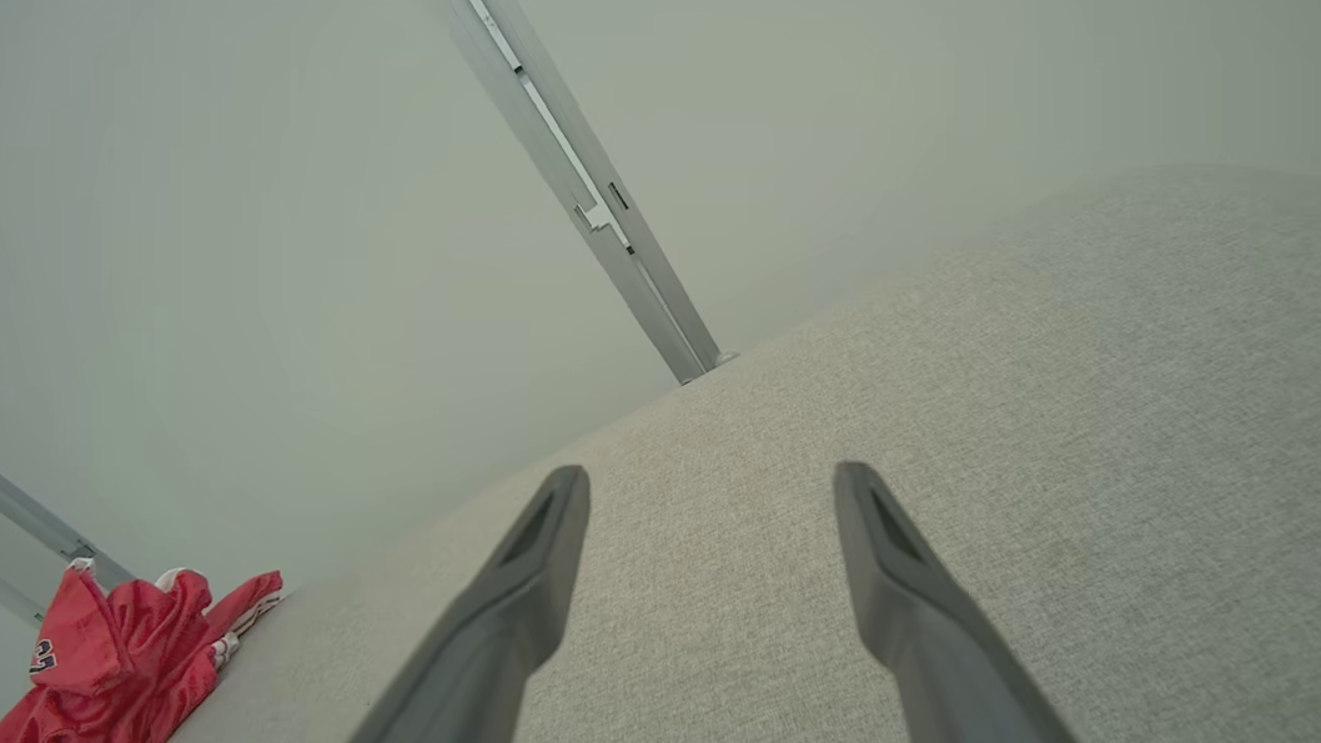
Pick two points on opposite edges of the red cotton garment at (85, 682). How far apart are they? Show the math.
Physical size ≈ 12.8 cm
Edge pixels: (36, 646), (164, 741)
Size in pixels = √((164 - 36)² + (741 - 646)²) = 159 px
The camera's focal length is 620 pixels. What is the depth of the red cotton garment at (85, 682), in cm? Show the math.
Distance = focal length · physical size / size in pixels = 620 · 12.8 / 159 = 49.9 cm
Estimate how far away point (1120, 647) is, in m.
0.19
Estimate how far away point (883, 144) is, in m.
0.72
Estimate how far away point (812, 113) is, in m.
0.70
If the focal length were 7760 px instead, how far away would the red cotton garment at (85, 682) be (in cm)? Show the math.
Distance = focal length · physical size / size in pixels = 7760 · 12.8 / 159 = 624.7 cm
